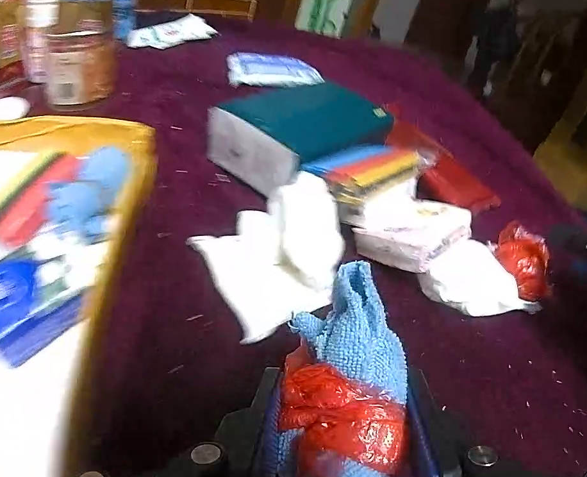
line length the purple velvet tablecloth near (507, 367) to the gold-rimmed tray near (27, 130) ... 38.9 centimetres
line length the spot at pixel (121, 235) to the spot at pixel (344, 18) ... 140.1 centimetres
line length the spot at pixel (363, 272) to the spot at pixel (128, 22) ... 52.3 centimetres
line length the spot at pixel (580, 17) to the spot at pixel (450, 106) ... 336.6 centimetres
